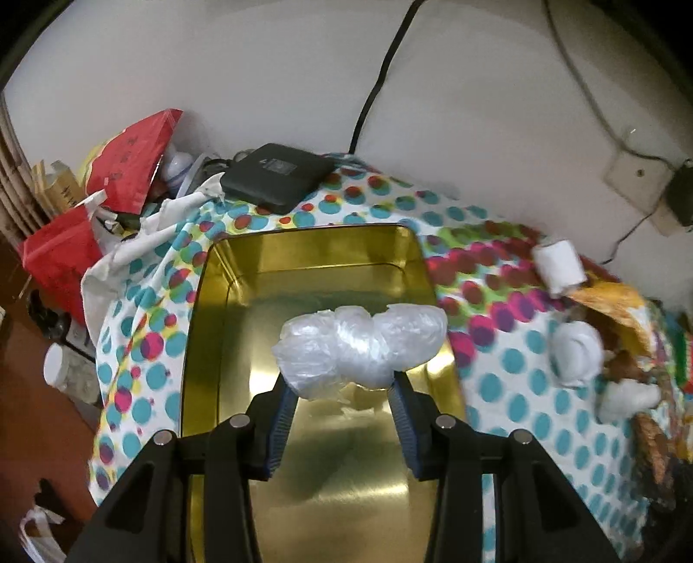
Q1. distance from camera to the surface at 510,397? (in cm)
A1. It's about 17.4 cm away.

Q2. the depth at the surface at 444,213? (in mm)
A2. 278 mm or so.

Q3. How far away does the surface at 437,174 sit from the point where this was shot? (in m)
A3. I'd estimate 0.283 m.

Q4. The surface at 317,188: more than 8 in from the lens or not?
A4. yep

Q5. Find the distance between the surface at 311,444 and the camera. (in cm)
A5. Estimated at 15.9 cm.

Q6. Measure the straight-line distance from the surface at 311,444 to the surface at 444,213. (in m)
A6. It comes to 0.266 m.

